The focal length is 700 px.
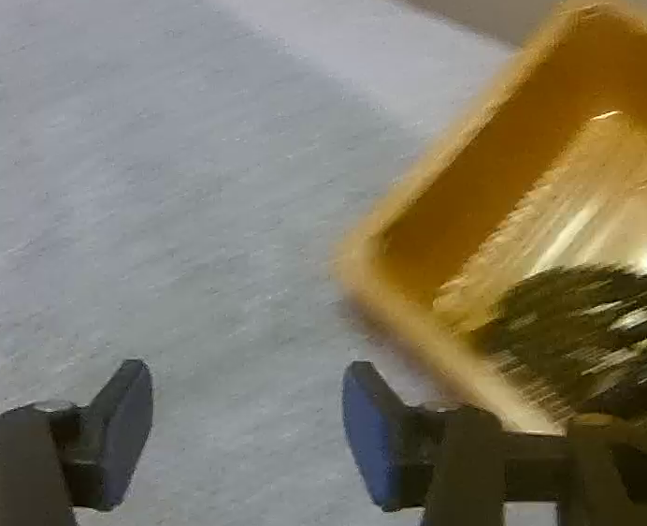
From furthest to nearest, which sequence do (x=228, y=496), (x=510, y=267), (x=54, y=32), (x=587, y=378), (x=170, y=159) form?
(x=54, y=32)
(x=170, y=159)
(x=510, y=267)
(x=587, y=378)
(x=228, y=496)

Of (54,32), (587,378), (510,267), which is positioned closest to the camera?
(587,378)

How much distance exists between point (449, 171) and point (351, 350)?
9.8cm

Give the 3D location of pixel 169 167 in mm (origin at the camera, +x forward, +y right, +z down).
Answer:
(427, -96, -60)

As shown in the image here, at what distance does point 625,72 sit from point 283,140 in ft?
0.731

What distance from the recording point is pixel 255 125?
468 mm

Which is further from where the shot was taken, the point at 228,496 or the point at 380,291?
the point at 380,291

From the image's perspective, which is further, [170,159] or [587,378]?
[170,159]

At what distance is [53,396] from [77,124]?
234mm

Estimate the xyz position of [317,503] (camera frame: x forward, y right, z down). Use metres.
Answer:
(0.276, -0.001, 0.099)

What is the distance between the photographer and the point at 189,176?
42.1 cm

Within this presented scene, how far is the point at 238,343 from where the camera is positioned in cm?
33.5

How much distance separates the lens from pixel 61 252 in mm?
362

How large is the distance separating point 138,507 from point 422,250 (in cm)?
18.1

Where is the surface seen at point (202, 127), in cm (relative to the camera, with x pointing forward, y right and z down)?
(46.2, -8.2, -9.2)

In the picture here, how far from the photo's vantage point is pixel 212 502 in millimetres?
271

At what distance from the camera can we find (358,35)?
23.69 inches

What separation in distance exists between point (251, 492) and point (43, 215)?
20.9cm

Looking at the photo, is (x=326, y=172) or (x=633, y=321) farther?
(x=326, y=172)

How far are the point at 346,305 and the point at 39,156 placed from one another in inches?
8.96

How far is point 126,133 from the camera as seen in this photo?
0.451 meters

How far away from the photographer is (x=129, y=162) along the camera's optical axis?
42.9 centimetres

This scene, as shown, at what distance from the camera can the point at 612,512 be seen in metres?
0.072
